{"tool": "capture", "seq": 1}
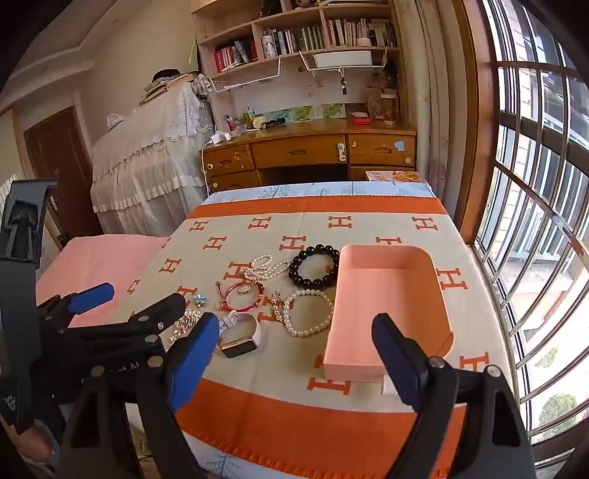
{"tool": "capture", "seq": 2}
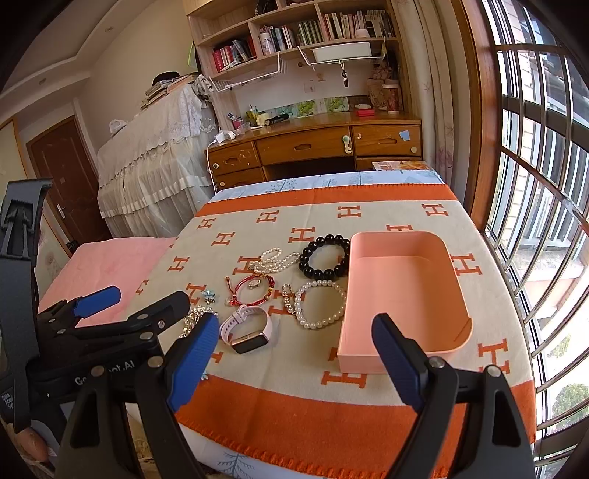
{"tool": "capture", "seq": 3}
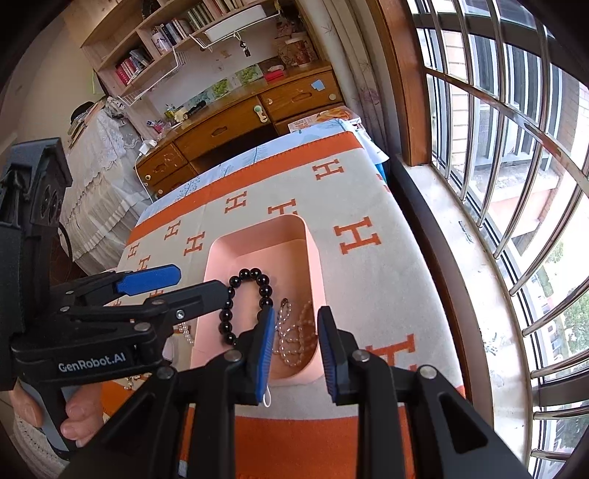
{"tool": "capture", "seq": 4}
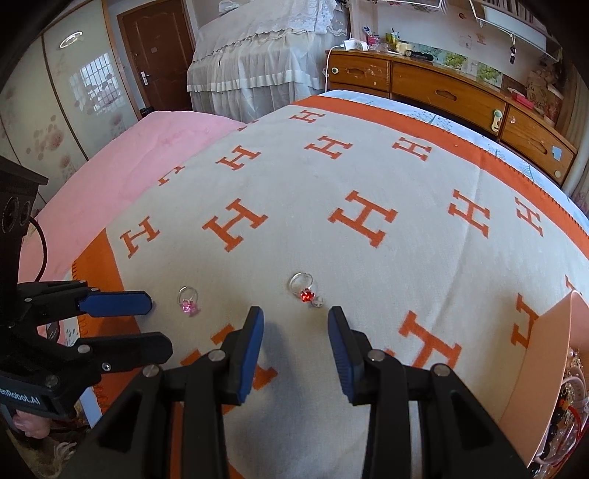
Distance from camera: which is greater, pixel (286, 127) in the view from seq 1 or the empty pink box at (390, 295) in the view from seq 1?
pixel (286, 127) in the view from seq 1
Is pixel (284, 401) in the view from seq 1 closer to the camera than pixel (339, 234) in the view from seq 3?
yep
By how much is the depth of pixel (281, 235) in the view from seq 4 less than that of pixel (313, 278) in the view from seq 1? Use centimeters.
16.7
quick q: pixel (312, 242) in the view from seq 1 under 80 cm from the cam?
yep
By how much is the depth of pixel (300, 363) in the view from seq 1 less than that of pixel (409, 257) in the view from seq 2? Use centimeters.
6.1
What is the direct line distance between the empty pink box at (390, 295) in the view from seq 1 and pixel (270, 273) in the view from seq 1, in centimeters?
18.8
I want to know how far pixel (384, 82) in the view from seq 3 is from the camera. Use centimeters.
61.6
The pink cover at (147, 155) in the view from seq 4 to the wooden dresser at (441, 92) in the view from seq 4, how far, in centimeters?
116.2
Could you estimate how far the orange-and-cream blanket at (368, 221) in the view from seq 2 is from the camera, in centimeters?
38.9
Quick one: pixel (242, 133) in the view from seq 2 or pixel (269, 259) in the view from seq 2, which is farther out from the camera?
pixel (242, 133) in the view from seq 2
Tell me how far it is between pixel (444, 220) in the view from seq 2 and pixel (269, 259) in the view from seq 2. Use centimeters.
32.1
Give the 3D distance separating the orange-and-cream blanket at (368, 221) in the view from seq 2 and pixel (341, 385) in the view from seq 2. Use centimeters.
28.4
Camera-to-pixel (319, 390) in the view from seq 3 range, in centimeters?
17.7
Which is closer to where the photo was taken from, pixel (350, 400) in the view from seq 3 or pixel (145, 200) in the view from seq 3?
pixel (350, 400) in the view from seq 3
